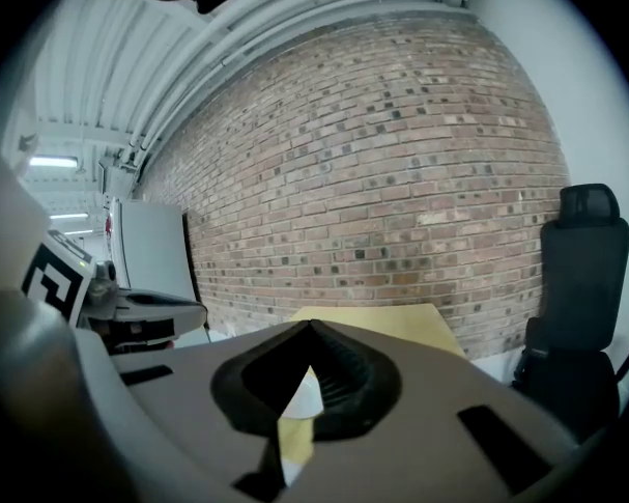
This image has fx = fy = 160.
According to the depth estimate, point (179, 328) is 121 mm from the camera.
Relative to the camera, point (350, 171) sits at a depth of 626 mm.
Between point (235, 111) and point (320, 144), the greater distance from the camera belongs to point (235, 111).
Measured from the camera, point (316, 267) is 754 mm away.
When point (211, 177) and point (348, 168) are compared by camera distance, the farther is point (211, 177).
